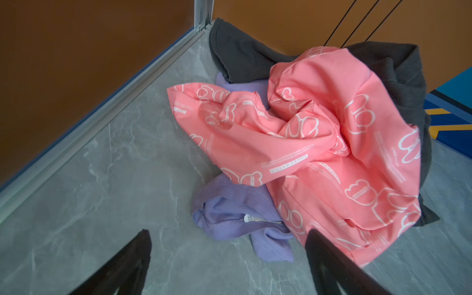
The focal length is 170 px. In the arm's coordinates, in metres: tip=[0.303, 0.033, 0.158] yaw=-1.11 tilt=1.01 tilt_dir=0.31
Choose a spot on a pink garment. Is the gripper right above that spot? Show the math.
Pink garment: pixel (333, 156)
Going straight down, the gripper lands at: (203, 244)
Gap right in the image ≈ 0.139 m
Gap up in the image ≈ 0.084 m
Image right, in the arm's axes = (cos(yaw), sin(yaw)) = (cos(-1.11), sin(-1.11)) = (0.445, -0.896)
Image up, in the arm's axes = (-sin(yaw), cos(yaw)) = (0.896, 0.445)
Move = gap right · image right + gap up · image up = 0.139 · (0.445, -0.896) + 0.084 · (0.896, 0.445) = (0.137, -0.087) m
Goal = tip + move = (0.303, 0.033) + (0.137, -0.087) = (0.440, -0.054) m
Distance to move = √(0.137² + (-0.087)²) = 0.162 m
Lined up (within 0.02 m)? 0.162 ≥ 0.02, so no
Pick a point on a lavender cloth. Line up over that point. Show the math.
Lavender cloth: pixel (225, 201)
Going straight down, the gripper lands at: (203, 244)
Gap right in the image ≈ 0.023 m
Gap up in the image ≈ 0.047 m
Image right, in the arm's axes = (cos(yaw), sin(yaw)) = (cos(-1.11), sin(-1.11)) = (0.445, -0.896)
Image up, in the arm's axes = (-sin(yaw), cos(yaw)) = (0.896, 0.445)
Move = gap right · image right + gap up · image up = 0.023 · (0.445, -0.896) + 0.047 · (0.896, 0.445) = (0.052, 0.000) m
Goal = tip + move = (0.303, 0.033) + (0.052, 0.000) = (0.355, 0.033) m
Distance to move = √(0.052² + 0.000²) = 0.052 m
Already lined up (within 0.02 m)? 0.052 ≥ 0.02, so no
